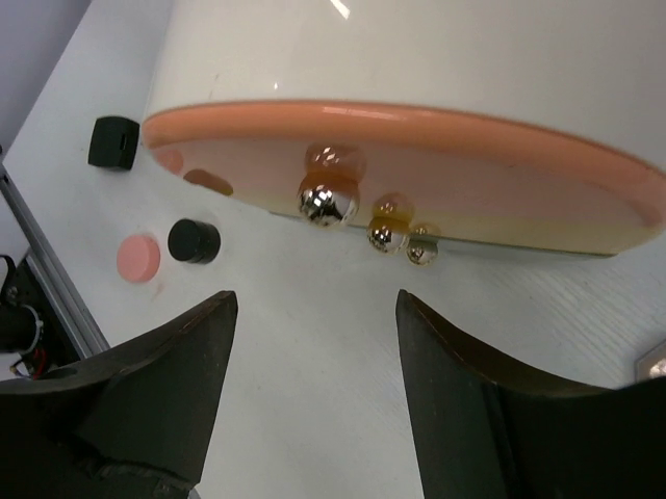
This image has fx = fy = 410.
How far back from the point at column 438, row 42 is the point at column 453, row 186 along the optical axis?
By about 3.5 centimeters.
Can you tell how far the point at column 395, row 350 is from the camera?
Its depth is about 34.4 centimeters.
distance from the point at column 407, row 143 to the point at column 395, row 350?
It's about 26.8 centimeters.
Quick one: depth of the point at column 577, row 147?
It's 9.5 centimeters away.
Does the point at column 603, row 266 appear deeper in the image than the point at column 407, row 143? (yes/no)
Yes.
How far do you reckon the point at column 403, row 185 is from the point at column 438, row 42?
It comes to 5.2 centimeters.
